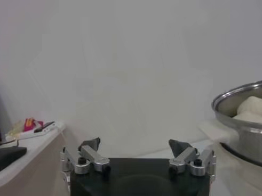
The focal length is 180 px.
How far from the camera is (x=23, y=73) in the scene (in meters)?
0.645

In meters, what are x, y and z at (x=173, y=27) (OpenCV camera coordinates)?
(0.144, -0.239, 0.597)

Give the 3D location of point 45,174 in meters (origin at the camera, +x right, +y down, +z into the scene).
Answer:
(-0.360, 0.320, 0.722)

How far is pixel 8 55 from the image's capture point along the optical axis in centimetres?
63.5

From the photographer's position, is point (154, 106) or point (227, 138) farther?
point (154, 106)

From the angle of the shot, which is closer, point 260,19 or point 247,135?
point 247,135

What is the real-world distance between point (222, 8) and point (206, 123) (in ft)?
1.405

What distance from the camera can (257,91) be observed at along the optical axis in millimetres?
433

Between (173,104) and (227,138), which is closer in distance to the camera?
(227,138)

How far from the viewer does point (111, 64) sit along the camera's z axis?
628 millimetres

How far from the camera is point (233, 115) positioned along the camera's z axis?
43.5 cm

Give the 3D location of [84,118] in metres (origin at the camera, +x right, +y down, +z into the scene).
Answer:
(-0.178, 0.076, 0.668)

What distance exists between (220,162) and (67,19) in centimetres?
61.9

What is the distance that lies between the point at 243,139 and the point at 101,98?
47.4 centimetres

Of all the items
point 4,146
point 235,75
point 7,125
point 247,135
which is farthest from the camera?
point 7,125

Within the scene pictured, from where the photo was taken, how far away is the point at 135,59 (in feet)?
2.040

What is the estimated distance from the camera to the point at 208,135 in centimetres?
31.8

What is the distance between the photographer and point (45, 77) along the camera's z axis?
644 millimetres

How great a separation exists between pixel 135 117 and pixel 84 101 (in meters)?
0.203

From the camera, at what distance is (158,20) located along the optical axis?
1.948ft

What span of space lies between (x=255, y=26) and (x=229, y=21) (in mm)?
86

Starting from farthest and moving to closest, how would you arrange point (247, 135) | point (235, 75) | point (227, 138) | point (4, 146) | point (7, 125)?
point (7, 125), point (235, 75), point (4, 146), point (227, 138), point (247, 135)

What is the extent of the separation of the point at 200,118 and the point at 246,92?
237 millimetres
